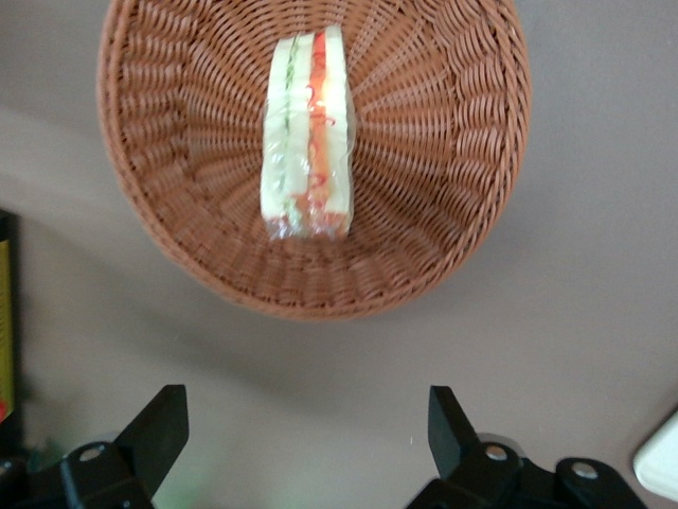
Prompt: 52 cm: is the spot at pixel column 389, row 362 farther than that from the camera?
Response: no

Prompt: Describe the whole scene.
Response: A round brown wicker basket holding a sandwich in clear wrapping sits on a light grey surface at the top of the view. Two black gripper fingers reach in from the bottom. Part of a black, yellow and red object shows at the left edge, and part of a white object shows at the lower right.

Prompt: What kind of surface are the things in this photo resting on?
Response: They are on a plain, smooth, light grey surface.

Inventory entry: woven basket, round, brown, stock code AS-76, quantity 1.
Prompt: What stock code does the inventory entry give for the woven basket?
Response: AS-76

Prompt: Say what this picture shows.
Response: A wrapped sandwich lies in a round woven basket on a grey surface, with black gripper fingers at the bottom of the view.

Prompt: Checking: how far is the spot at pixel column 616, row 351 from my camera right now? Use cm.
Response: about 37.3 cm

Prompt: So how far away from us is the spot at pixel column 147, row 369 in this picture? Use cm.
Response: about 45.2 cm

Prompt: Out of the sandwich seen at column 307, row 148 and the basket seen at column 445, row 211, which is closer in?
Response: the sandwich

